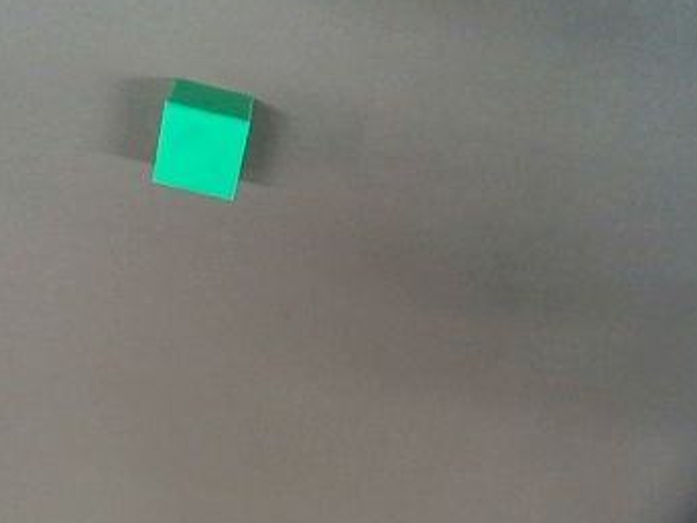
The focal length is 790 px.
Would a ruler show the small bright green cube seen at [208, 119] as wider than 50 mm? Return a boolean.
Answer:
false
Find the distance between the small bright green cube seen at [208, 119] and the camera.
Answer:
~0.315 m
